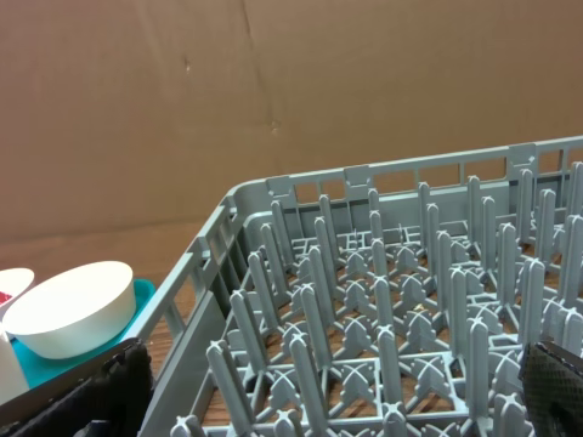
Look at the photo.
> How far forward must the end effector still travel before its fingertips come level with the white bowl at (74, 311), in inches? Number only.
9.2
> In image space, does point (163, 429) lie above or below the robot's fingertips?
below
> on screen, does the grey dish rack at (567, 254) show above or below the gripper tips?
above
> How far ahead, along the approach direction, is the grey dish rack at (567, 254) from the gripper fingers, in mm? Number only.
211
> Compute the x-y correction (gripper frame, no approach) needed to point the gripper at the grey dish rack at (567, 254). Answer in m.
0.189 to the right / 0.091 down
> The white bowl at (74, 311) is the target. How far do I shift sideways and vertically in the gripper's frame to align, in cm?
25.6 to the left / 17.0 down
